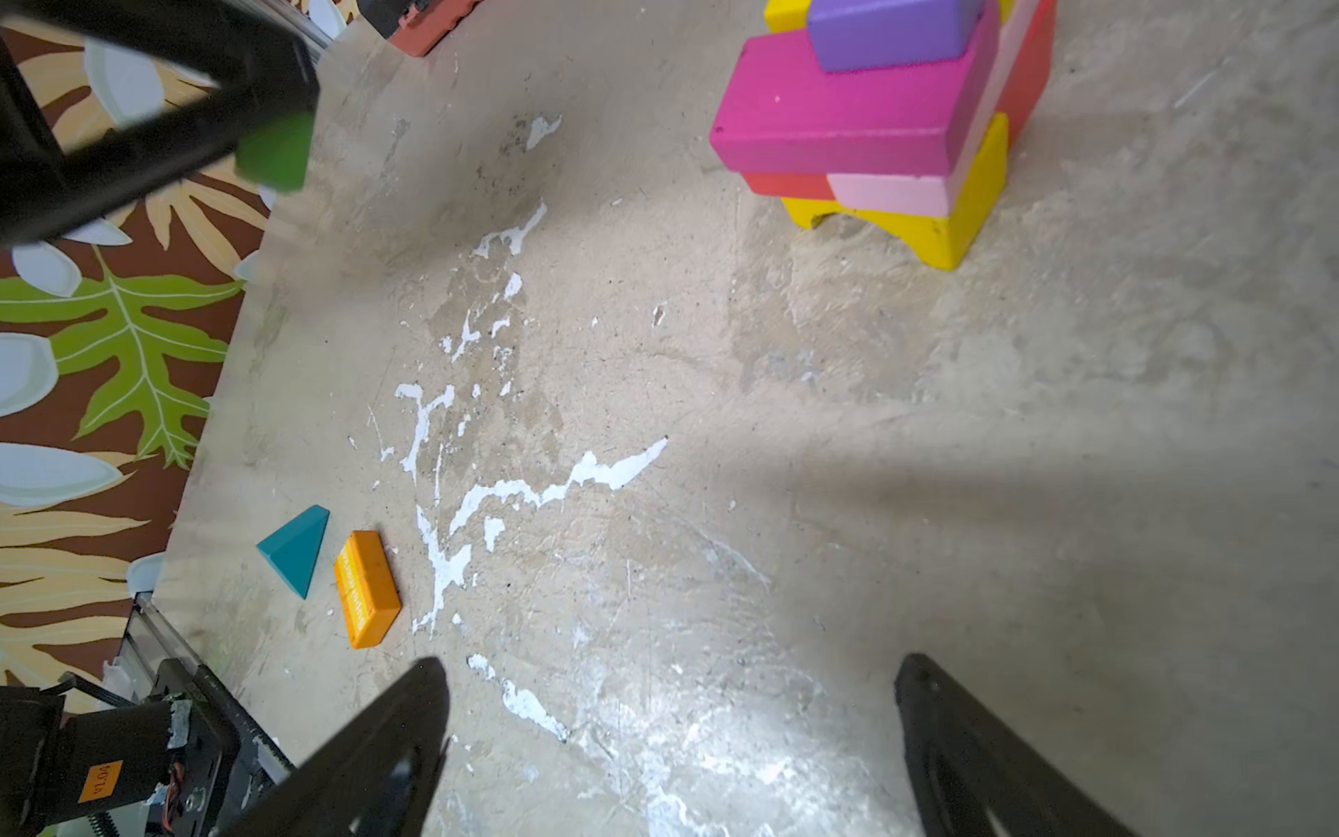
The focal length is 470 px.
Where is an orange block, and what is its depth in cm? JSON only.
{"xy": [369, 597], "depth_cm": 25.8}
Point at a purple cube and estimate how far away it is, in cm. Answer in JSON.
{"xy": [862, 33], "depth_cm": 9.6}
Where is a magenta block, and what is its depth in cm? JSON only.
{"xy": [802, 120], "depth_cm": 11.2}
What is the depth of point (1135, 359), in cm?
11.5
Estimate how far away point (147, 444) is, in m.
0.57
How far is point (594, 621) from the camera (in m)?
0.19
